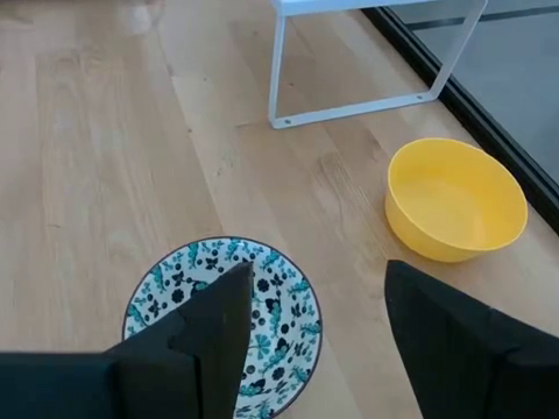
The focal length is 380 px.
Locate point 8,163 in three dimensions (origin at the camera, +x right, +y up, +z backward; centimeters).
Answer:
(-25.2, 4.3, -34.9)

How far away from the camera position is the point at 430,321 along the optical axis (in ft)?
0.260

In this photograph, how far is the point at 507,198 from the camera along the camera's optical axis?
0.331m

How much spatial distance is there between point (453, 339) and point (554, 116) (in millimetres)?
2233

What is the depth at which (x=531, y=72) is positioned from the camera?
2.027 meters

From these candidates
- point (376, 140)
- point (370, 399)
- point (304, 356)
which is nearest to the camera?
point (304, 356)

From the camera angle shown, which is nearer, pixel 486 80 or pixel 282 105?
pixel 282 105

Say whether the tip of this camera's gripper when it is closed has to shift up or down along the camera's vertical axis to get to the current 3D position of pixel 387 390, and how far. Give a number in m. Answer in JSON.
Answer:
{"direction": "down", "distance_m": 0.109}

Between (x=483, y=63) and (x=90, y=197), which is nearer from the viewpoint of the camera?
(x=90, y=197)

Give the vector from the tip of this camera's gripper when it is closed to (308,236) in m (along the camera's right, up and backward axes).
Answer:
(0.014, -0.005, -0.224)

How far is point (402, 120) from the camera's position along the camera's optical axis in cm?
43.2

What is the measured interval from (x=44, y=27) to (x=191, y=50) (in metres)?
0.188

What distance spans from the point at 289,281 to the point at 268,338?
4.6 centimetres

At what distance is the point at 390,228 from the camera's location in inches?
13.60

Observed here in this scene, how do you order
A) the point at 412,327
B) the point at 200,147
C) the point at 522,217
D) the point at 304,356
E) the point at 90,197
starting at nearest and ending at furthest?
the point at 412,327 < the point at 304,356 < the point at 522,217 < the point at 90,197 < the point at 200,147

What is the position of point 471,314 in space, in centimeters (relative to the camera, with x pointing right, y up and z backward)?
(3.6, -2.0, -7.1)

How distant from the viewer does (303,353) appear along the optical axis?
23.5cm

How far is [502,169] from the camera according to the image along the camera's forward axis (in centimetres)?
33.5

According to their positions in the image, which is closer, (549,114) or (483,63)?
(549,114)

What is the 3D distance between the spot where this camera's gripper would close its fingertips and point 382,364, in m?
0.202

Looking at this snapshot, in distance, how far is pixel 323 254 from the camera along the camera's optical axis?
1.064 feet

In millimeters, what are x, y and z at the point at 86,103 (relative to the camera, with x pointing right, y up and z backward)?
(-206, 114, -403)

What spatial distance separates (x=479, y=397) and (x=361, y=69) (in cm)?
47.2

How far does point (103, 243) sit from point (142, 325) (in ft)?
0.348

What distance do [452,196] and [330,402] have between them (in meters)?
0.227

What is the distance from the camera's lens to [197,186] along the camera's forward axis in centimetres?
35.3

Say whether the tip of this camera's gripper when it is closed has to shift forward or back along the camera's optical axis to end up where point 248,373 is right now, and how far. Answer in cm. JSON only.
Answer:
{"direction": "forward", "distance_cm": 14.5}
